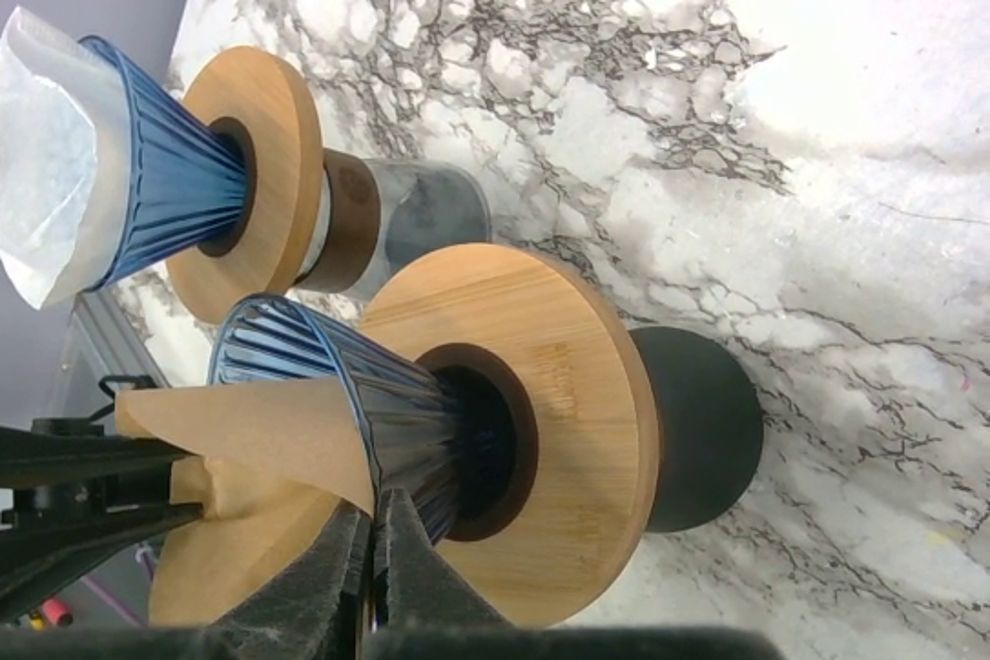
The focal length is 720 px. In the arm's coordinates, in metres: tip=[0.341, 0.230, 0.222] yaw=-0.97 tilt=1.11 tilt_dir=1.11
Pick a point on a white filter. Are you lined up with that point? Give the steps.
White filter: at (48, 265)
Going straight down, the gripper lands at: (558, 482)
Gap right in the image ≈ -0.170 m
Gap up in the image ≈ 0.078 m
Image right, in the arm's axes = (cos(yaw), sin(yaw)) = (cos(-0.97), sin(-0.97)) = (0.565, -0.825)
Image up, in the arm's axes = (-sin(yaw), cos(yaw)) = (0.825, 0.565)
Move = gap right * image right + gap up * image up = -0.170 * (0.565, -0.825) + 0.078 * (0.825, 0.565) = (-0.032, 0.184) m
Target = tip + move = (0.341, 0.230) + (-0.032, 0.184) = (0.309, 0.414) m
Distance to move = sqrt((-0.032)^2 + 0.184^2) = 0.187 m
Lined up (within 0.02 m)? 0.187 >= 0.02, so no
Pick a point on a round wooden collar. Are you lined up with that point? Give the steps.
Round wooden collar: at (250, 88)
Going straight down, the gripper lands at: (558, 482)
Gap right in the image ≈ -0.143 m
Gap up in the image ≈ 0.159 m
Image right, in the arm's axes = (cos(yaw), sin(yaw)) = (cos(-0.97), sin(-0.97)) = (0.565, -0.825)
Image up, in the arm's axes = (-sin(yaw), cos(yaw)) = (0.825, 0.565)
Move = gap right * image right + gap up * image up = -0.143 * (0.565, -0.825) + 0.159 * (0.825, 0.565) = (0.050, 0.208) m
Target = tip + move = (0.341, 0.230) + (0.050, 0.208) = (0.391, 0.438) m
Distance to move = sqrt(0.050^2 + 0.208^2) = 0.214 m
Lined up (within 0.02 m)? 0.214 >= 0.02, so no
